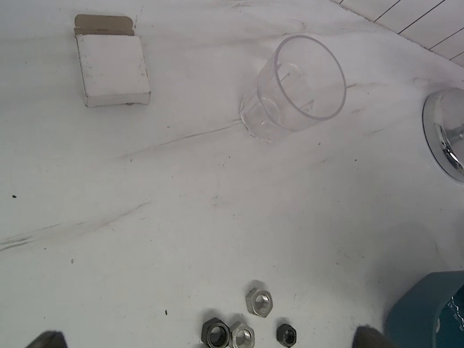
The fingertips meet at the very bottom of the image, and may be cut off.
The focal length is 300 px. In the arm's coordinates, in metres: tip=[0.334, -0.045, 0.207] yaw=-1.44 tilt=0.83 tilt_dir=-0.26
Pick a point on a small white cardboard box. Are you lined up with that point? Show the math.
Small white cardboard box: at (115, 71)
Going straight down, the gripper lands at: (113, 291)
Error right in the picture ~ -0.015 m
Error up in the picture ~ 0.188 m
Picture right, in the arm's axes = (cos(yaw), sin(yaw)) = (cos(-1.44), sin(-1.44)) = (0.130, -0.991)
Picture up, in the arm's axes = (-sin(yaw), cos(yaw)) = (0.991, 0.130)
Move = error right * picture right + error up * picture up = -0.015 * (0.130, -0.991) + 0.188 * (0.991, 0.130) = (0.184, 0.039) m
Goal = tip + move = (0.334, -0.045) + (0.184, 0.039) = (0.518, -0.006) m
Length of the move = sqrt(0.184**2 + 0.039**2) = 0.188 m
Lined up (within 0.02 m)? 0.188 >= 0.02, so no
